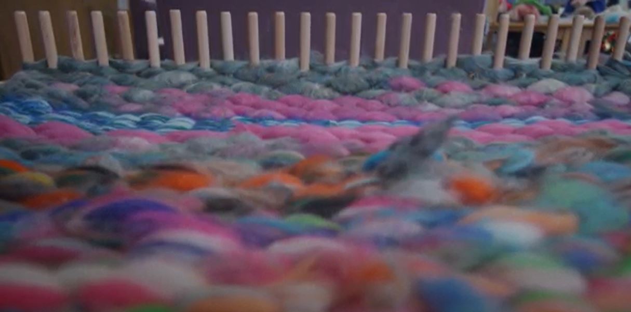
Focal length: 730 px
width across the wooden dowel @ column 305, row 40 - 1.0 cm
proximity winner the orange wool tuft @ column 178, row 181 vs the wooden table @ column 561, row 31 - The orange wool tuft
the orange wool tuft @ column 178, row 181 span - 4.7 cm
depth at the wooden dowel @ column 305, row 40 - 69.2 cm
